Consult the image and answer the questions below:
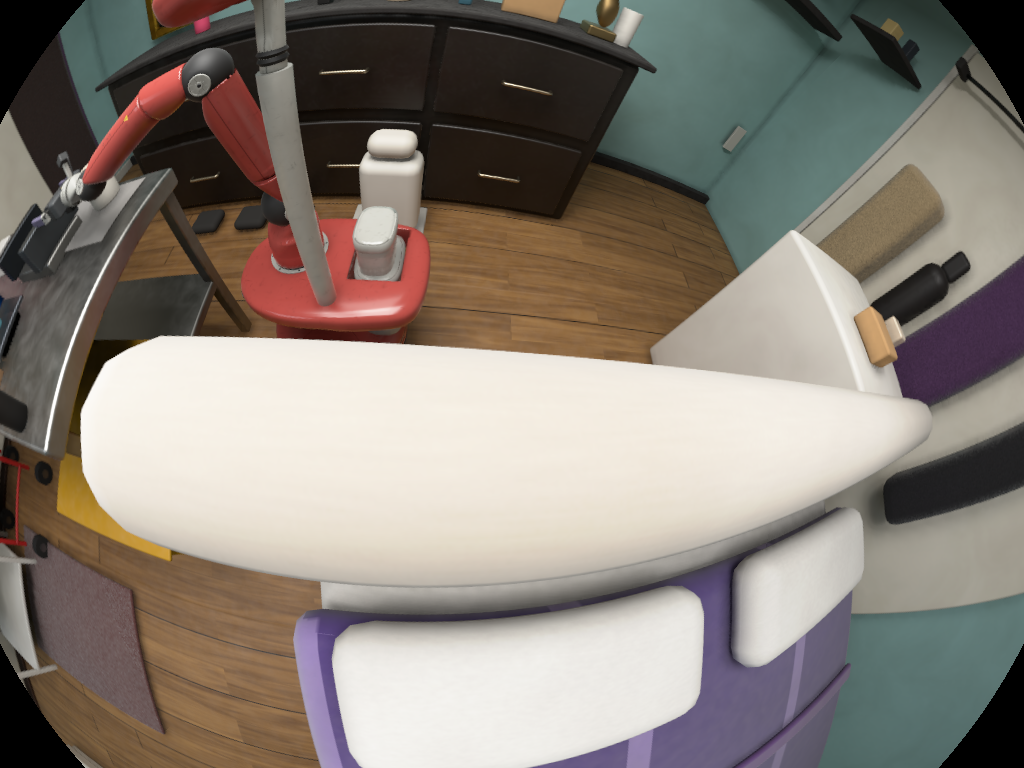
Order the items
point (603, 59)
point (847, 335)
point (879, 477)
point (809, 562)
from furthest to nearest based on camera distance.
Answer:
point (879, 477) > point (603, 59) > point (847, 335) > point (809, 562)

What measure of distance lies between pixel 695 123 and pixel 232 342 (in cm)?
280.3

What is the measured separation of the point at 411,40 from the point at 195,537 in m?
1.425

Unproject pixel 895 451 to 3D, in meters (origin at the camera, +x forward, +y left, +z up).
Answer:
(0.339, -0.698, -0.123)

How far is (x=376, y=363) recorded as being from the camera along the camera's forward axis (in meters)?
0.170

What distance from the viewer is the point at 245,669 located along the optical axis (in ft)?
2.083

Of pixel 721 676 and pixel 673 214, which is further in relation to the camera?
pixel 673 214

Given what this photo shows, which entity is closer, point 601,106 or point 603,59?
point 603,59

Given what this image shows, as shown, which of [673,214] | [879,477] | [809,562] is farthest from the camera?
[673,214]

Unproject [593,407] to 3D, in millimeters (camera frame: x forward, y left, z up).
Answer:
(183, -44, -13)

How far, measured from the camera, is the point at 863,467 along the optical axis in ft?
0.918

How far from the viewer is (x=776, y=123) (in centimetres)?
143.9

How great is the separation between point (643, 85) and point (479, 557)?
254.9 cm

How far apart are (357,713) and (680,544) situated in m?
0.468

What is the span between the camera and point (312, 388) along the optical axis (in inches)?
5.87

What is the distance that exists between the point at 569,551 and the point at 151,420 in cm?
23.8

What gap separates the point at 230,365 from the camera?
0.467ft

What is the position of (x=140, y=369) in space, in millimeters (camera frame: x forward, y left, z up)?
(120, 221, 9)

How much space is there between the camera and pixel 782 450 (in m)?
0.211

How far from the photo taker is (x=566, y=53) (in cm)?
82.3

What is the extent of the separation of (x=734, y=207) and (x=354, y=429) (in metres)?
2.931

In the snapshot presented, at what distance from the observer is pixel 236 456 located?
12.3 cm

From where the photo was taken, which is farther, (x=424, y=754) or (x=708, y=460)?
(x=424, y=754)
